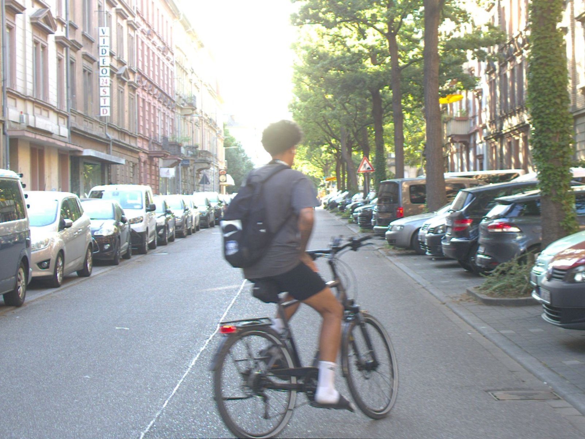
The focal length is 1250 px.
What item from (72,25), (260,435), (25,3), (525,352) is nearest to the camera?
(260,435)

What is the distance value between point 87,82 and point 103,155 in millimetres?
3405

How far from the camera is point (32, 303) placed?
1804cm

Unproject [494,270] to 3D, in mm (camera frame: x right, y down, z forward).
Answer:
(3156, 783, 19610)

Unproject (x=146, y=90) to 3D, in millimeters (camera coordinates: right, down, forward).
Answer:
(-8378, -7339, 71750)

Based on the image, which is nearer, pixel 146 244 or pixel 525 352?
pixel 525 352

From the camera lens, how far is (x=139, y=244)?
30061 millimetres

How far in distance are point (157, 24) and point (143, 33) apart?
289 inches

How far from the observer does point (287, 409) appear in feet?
25.1

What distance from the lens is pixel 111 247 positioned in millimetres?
27375

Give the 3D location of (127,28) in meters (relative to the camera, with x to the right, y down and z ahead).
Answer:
(-8.54, -9.82, 64.85)

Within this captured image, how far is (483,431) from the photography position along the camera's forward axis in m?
8.11

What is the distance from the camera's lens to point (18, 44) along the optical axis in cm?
4102

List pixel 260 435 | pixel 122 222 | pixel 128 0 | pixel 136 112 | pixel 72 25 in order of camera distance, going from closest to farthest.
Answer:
1. pixel 260 435
2. pixel 122 222
3. pixel 72 25
4. pixel 128 0
5. pixel 136 112

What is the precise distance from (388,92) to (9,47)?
71.9ft

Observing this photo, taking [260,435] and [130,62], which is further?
[130,62]

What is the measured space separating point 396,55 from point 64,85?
14.5m

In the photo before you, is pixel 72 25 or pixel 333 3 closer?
pixel 333 3

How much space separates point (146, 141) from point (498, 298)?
5653cm

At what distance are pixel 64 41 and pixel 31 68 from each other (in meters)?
5.73

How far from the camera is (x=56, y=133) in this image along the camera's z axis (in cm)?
4324

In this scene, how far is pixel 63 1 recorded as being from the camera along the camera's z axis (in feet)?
158

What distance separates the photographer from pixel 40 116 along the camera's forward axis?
141ft
